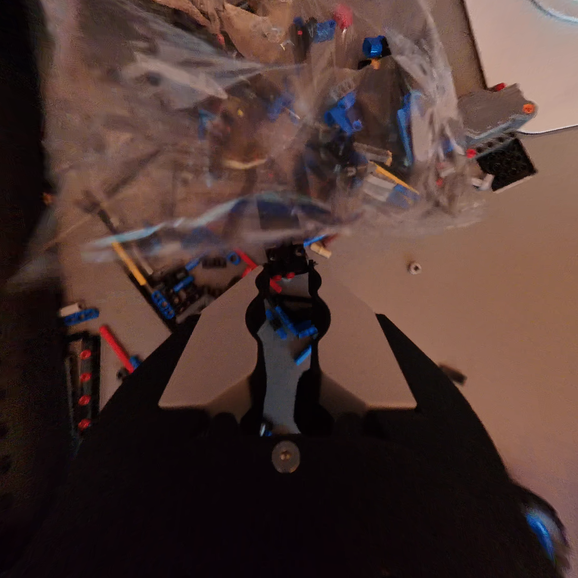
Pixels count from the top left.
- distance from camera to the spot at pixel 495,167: 0.178 meters
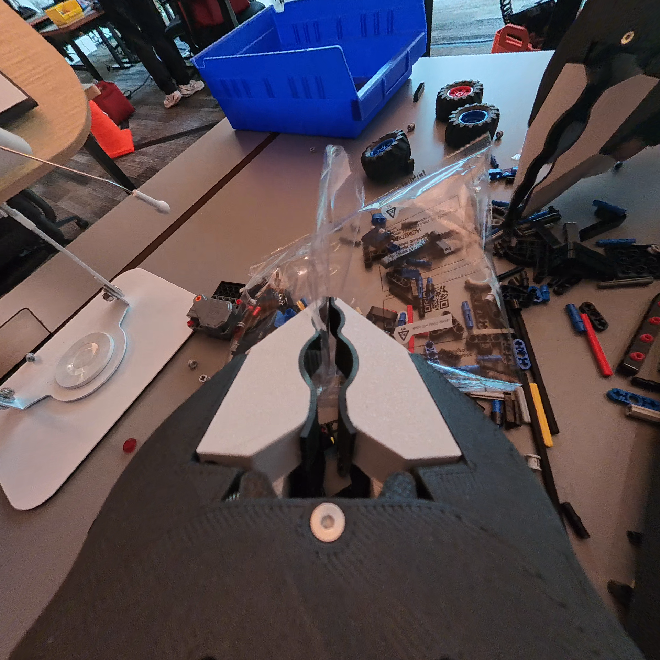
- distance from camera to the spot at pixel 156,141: 2.556 meters
